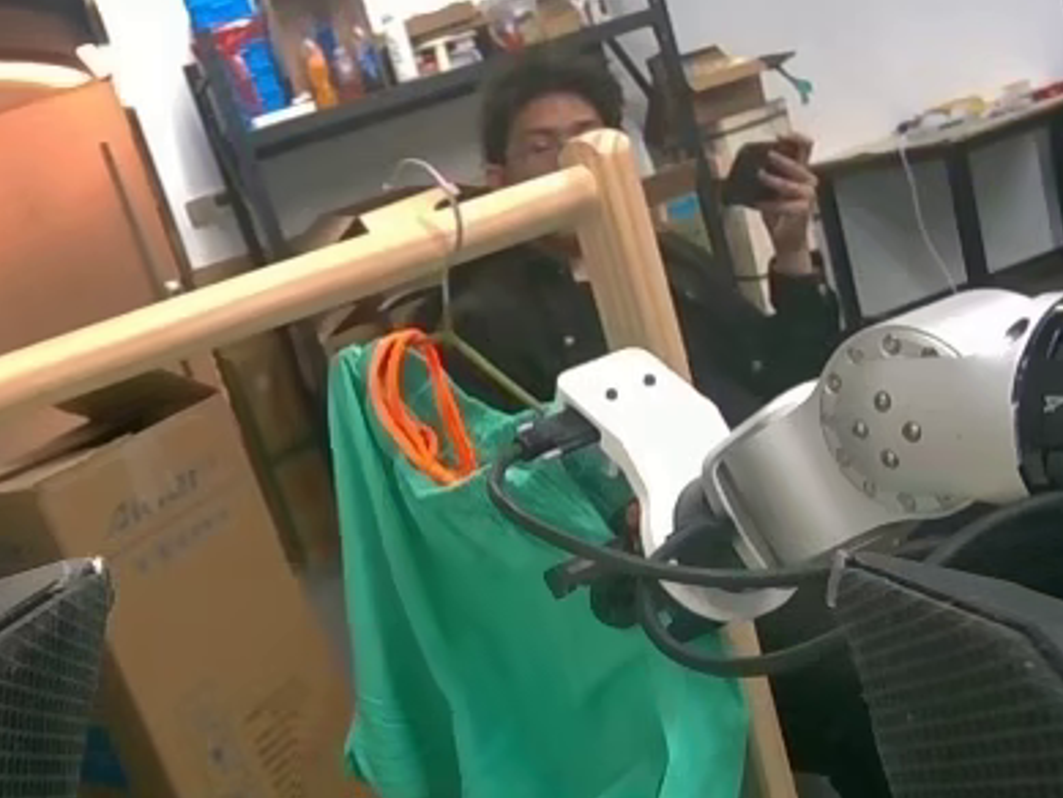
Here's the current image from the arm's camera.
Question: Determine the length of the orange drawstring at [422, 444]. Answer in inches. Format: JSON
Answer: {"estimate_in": 3.2}

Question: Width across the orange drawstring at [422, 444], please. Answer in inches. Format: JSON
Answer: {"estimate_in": 1.4}

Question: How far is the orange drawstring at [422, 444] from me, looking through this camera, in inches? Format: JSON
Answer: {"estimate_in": 20.5}

